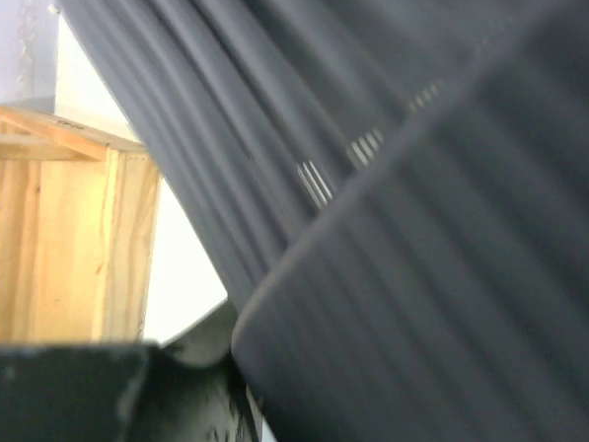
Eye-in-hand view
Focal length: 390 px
In camera coordinates, the point at column 42, row 145 has a depth of 38cm.
The range from the camera to the point at column 112, row 155 is 34cm.
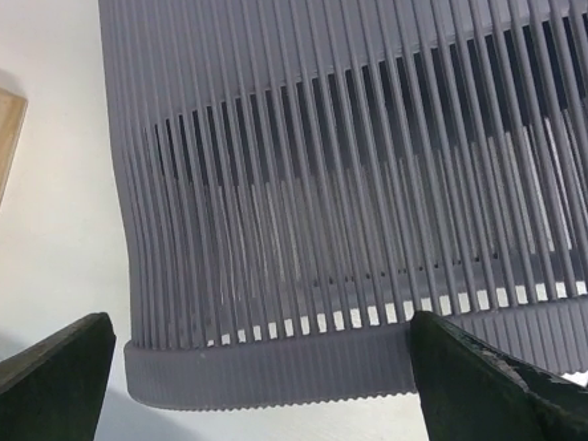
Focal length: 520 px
In camera coordinates, the point at column 80, row 81 has a depth of 43cm.
The range from the camera to the point at column 587, row 385 is 36cm.
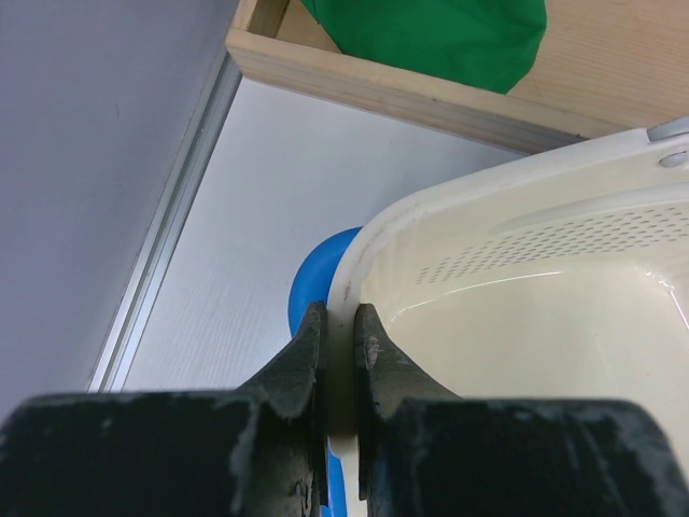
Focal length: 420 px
In camera coordinates, the point at column 103, row 227 has a depth of 35cm.
The range from the camera to the point at column 55, row 211 is 30cm.
